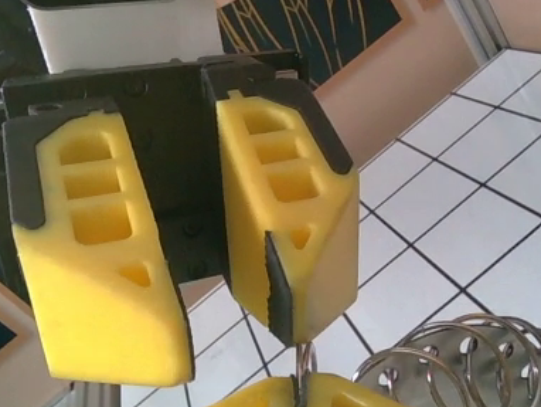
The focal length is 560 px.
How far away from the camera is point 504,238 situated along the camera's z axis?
0.514 m

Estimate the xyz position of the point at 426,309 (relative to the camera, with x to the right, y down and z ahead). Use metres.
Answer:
(0.144, 0.098, 0.510)

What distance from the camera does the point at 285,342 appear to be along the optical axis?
0.109 meters

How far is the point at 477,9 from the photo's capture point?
775 millimetres

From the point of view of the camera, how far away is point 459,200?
0.593m

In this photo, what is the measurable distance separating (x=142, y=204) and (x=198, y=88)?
0.056 m

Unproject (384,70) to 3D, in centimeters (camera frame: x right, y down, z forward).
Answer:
(16.4, -19.1, 79.9)

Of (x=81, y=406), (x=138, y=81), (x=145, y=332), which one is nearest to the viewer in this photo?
(x=145, y=332)

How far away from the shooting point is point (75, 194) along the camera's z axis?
0.116 m

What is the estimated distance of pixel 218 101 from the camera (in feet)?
0.458

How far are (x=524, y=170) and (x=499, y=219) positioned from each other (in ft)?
0.217

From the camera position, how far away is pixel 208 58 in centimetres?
16.5

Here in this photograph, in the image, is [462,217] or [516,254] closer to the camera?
[516,254]

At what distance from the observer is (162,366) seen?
0.098 metres

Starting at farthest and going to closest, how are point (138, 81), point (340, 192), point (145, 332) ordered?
1. point (138, 81)
2. point (340, 192)
3. point (145, 332)

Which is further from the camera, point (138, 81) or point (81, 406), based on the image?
point (81, 406)

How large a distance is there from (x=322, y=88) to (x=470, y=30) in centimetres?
23.4

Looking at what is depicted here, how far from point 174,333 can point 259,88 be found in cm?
7.3

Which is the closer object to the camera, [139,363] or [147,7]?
[139,363]

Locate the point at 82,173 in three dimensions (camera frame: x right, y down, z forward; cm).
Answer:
(-3.9, -0.6, 11.8)

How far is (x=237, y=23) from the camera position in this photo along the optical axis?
0.729 meters

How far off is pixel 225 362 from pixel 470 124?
412 mm

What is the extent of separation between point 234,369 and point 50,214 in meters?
0.545
